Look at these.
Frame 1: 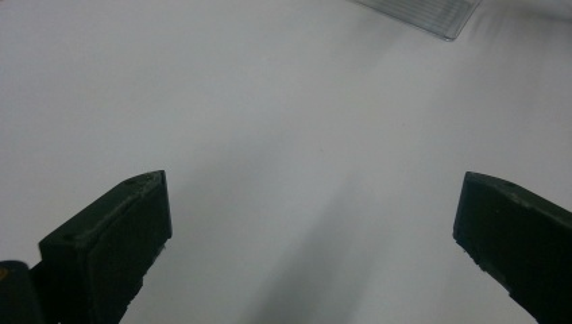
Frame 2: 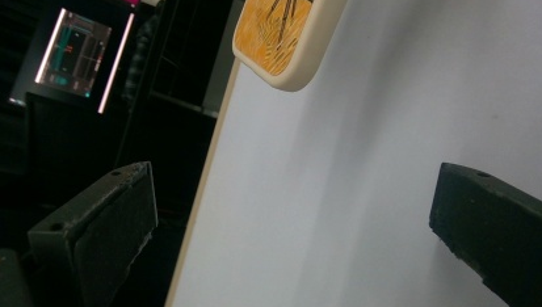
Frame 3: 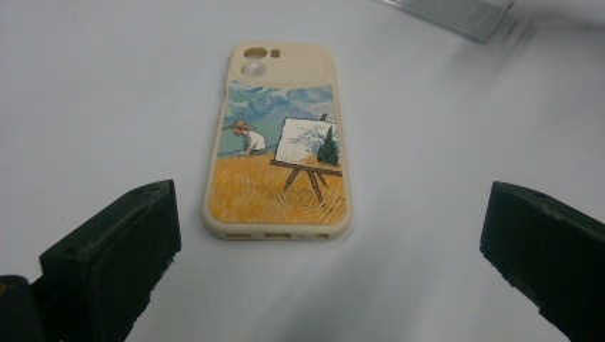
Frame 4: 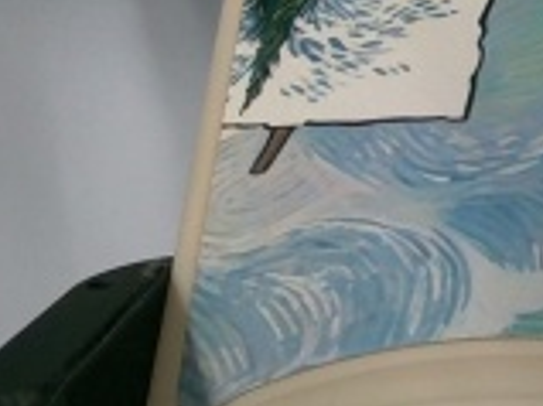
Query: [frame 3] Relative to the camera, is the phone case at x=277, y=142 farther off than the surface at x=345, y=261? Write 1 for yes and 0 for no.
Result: 1
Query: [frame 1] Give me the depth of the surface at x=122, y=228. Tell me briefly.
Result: About 6.5 centimetres.
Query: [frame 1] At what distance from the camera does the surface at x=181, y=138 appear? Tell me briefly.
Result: It's 20.9 centimetres away.
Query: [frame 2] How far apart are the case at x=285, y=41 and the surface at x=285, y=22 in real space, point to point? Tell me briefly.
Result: I'd say 0.9 centimetres.
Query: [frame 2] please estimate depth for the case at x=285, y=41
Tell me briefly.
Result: About 11.7 centimetres from the camera.
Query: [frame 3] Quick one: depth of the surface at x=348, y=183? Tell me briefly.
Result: 18.1 centimetres from the camera.
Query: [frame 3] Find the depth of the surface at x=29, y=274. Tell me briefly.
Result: Roughly 15.0 centimetres.
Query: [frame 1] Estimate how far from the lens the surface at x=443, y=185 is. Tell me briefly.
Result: Roughly 20.6 centimetres.
